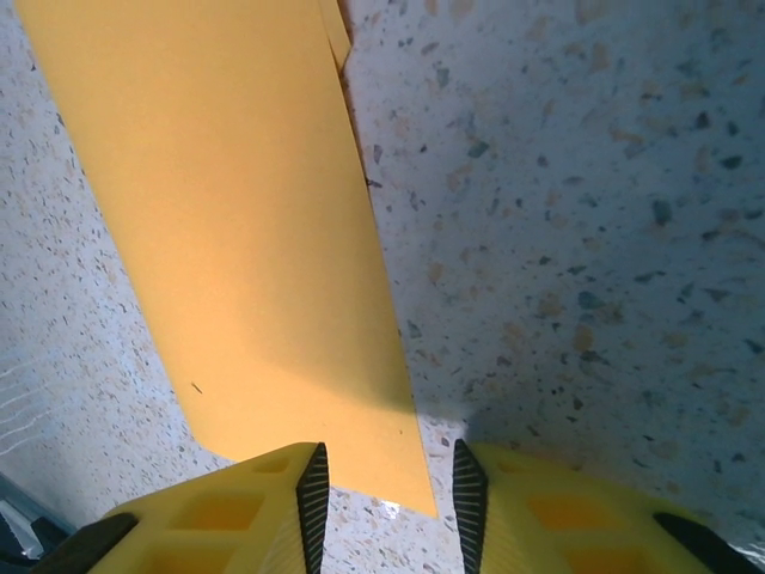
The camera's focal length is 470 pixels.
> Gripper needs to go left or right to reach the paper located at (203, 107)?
left
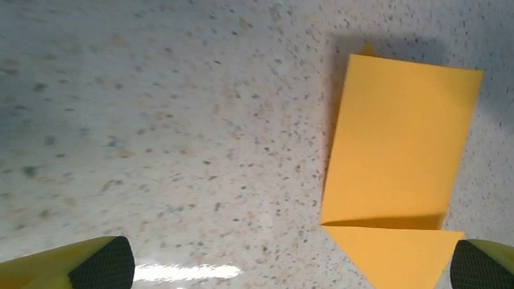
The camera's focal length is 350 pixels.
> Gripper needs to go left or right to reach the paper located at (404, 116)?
right
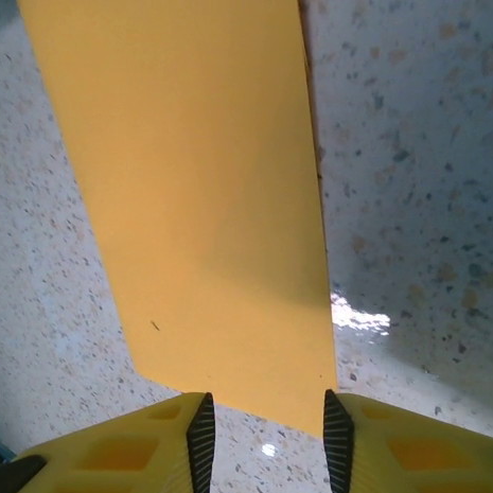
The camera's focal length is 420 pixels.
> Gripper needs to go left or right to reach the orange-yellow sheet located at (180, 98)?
left
